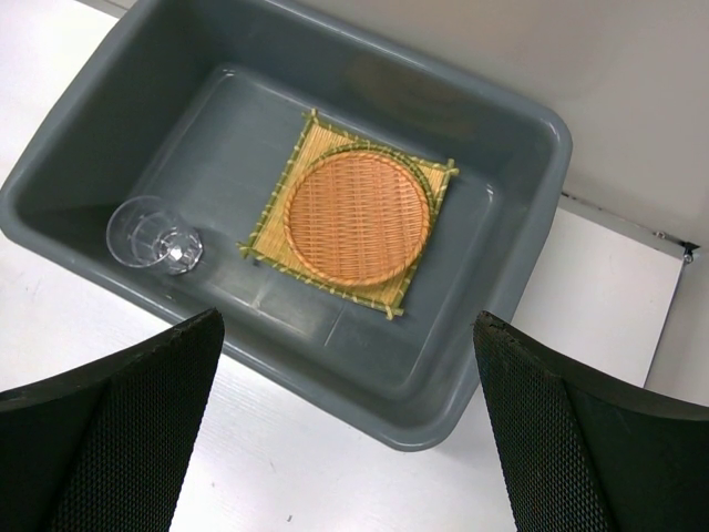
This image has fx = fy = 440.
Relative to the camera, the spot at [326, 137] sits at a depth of 58.2 centimetres.
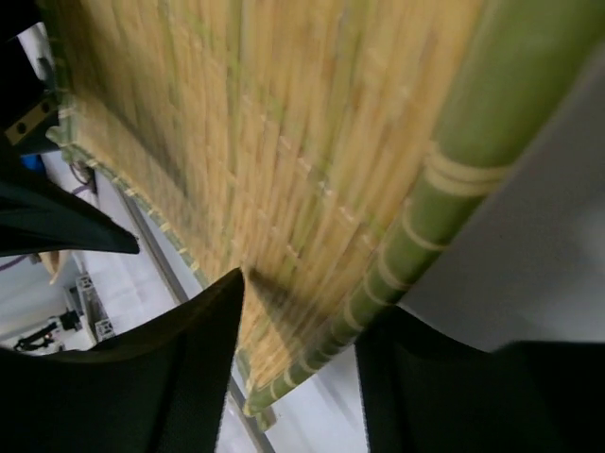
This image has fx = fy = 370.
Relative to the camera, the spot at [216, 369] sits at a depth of 9.5 centimetres.
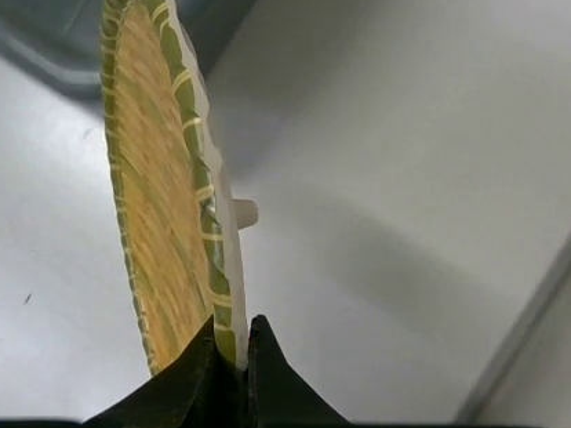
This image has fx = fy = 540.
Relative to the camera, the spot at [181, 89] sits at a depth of 12.2 centimetres.
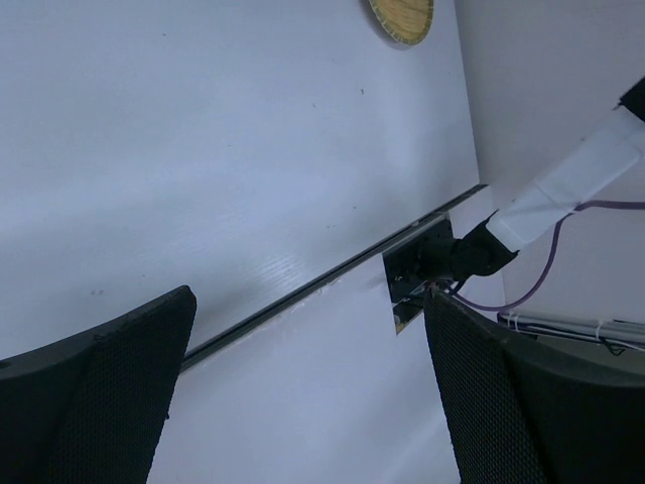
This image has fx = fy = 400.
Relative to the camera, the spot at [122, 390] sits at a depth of 9.5 centimetres.
